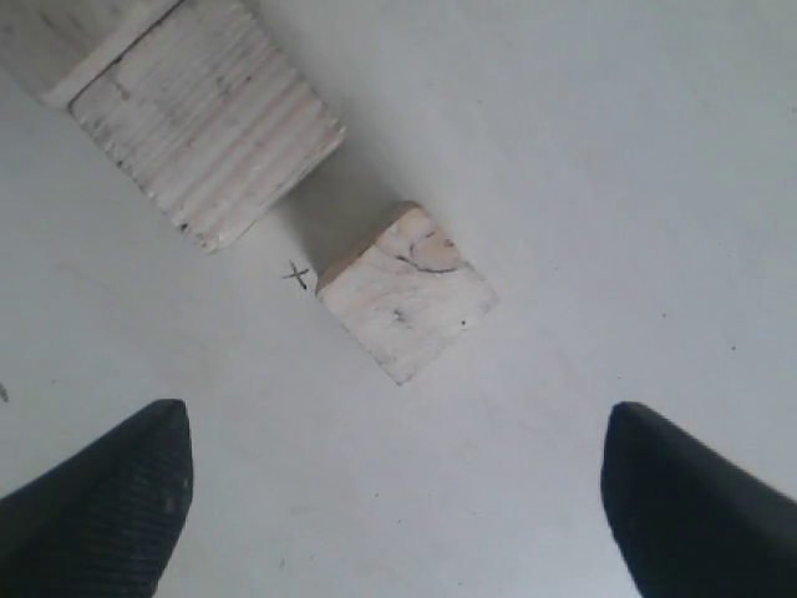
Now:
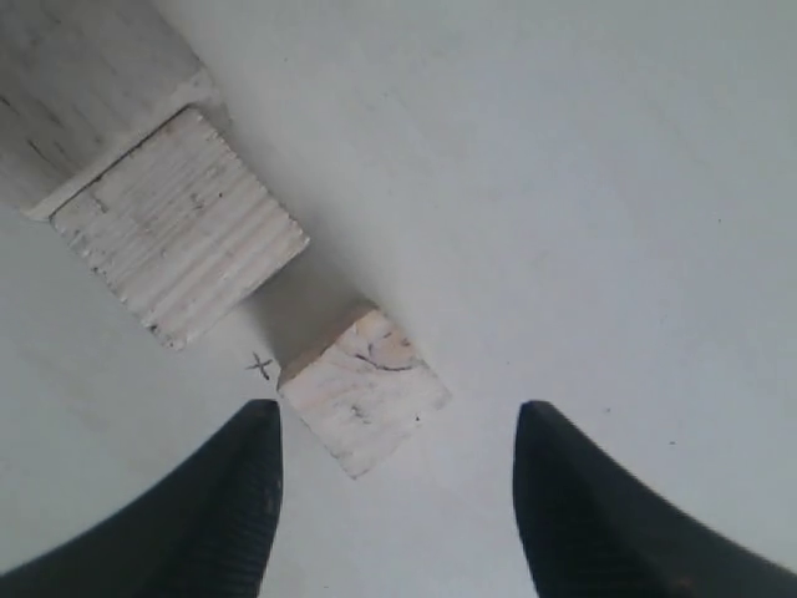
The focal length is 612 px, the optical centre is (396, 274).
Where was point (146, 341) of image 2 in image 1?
[179, 247]
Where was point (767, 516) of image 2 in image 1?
out of view
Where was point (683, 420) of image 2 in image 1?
[744, 329]
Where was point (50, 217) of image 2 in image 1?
[69, 105]
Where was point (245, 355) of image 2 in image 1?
[282, 264]
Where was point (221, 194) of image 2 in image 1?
[248, 78]
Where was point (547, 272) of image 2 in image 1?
[603, 171]
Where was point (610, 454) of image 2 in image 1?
[664, 364]
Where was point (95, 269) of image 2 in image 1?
[119, 164]
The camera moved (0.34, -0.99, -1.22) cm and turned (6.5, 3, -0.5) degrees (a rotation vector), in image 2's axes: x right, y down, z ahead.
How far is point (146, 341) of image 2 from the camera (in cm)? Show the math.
Match in image 1: (179, 247)
Lens distortion: small
Without the rotation = (179, 247) rotated by (-6.5, -3, 0.5) degrees = (142, 315)
Shift in y = 315 - 341 = -26 px
Pixels from centre = 315 - 274 = 41 px
Depth = (focal length * move down - pixels from centre * move ahead) / shift = (612 * (-0.99) - 41 * (-1.22)) / (-26) = (-605.88 - (-50.02)) / (-26) = -555.86 / (-26) = 21.4 cm
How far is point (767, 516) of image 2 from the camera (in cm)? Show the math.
Match in image 1: out of view, so can't triangulate
Depth ~ 25.2 cm
